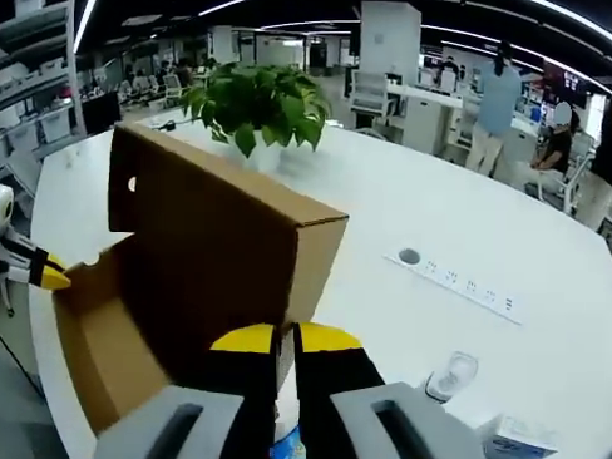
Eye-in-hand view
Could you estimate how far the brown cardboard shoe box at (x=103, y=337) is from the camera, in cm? Close to 26.5cm.
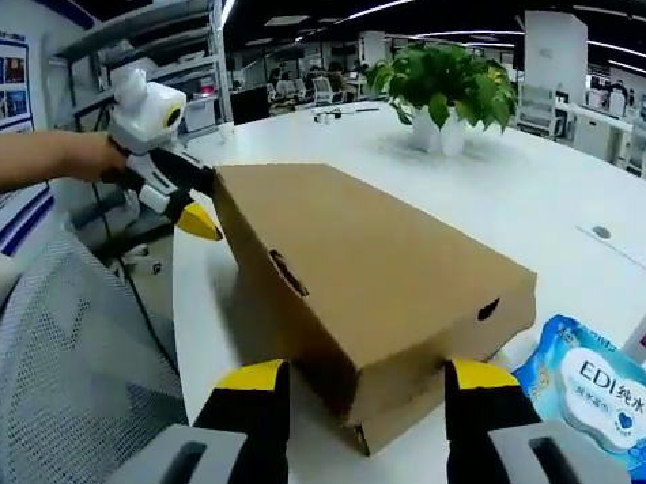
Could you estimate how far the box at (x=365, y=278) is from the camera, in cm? Close to 13.1cm.
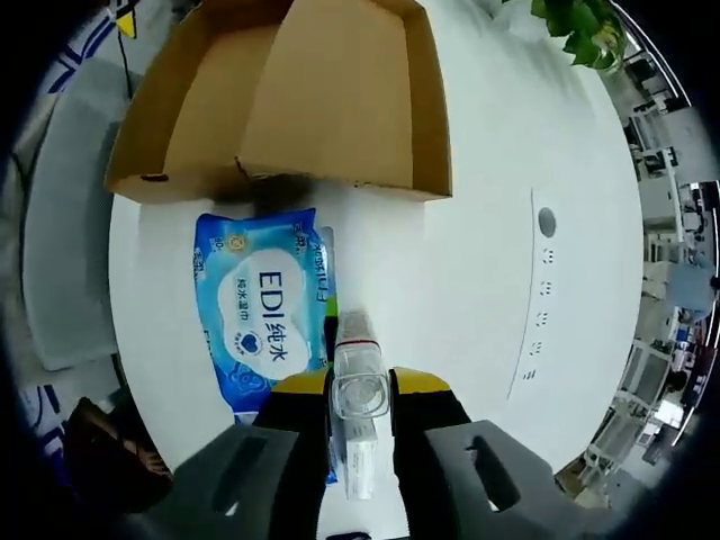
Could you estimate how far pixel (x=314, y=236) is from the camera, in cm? Close to 17.8cm.
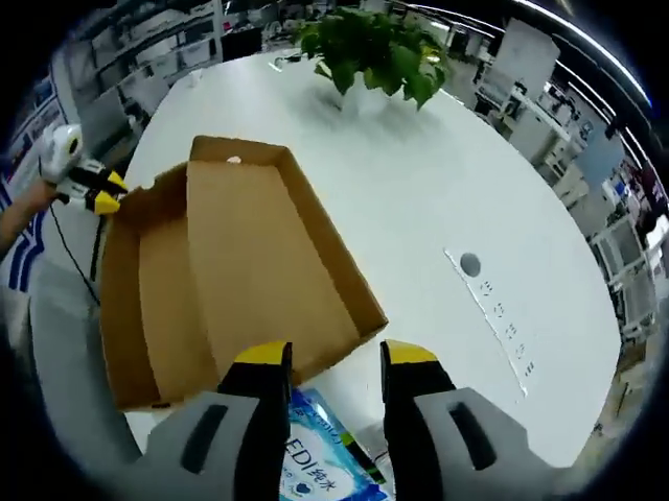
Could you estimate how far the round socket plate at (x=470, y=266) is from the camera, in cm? Close to 28.8cm.
